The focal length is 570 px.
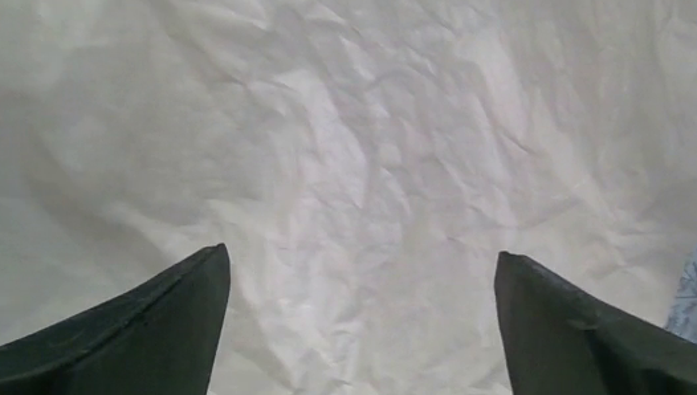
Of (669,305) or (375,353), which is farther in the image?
(669,305)

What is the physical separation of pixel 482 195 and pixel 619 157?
11.2 centimetres

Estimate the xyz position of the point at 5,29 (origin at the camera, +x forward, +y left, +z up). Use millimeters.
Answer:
(198, 117, 57)

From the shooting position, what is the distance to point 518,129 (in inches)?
12.37

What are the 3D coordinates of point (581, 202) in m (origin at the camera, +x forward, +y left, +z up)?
(0.346, -0.144, -0.003)

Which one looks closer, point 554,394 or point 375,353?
point 554,394

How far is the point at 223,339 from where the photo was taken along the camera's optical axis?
0.766 ft

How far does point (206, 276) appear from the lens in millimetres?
131

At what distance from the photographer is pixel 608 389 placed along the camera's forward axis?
8.0cm

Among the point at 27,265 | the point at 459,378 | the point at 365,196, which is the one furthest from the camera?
the point at 459,378

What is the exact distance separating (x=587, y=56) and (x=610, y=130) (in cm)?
5.1

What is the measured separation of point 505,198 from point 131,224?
198mm

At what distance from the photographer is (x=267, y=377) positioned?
0.816ft

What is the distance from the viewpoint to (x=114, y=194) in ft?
0.700

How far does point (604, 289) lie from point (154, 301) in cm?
33.1

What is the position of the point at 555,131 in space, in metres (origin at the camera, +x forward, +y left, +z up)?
(0.328, -0.121, 0.038)

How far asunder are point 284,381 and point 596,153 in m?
0.232

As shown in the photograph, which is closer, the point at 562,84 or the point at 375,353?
the point at 375,353

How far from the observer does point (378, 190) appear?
0.277 metres

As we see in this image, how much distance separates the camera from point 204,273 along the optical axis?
5.09 inches

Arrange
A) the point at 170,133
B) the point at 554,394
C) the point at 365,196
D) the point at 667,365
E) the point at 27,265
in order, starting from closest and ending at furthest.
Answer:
the point at 667,365
the point at 554,394
the point at 27,265
the point at 170,133
the point at 365,196

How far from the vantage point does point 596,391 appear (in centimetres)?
8.4

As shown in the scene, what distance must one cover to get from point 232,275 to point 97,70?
9.5 centimetres
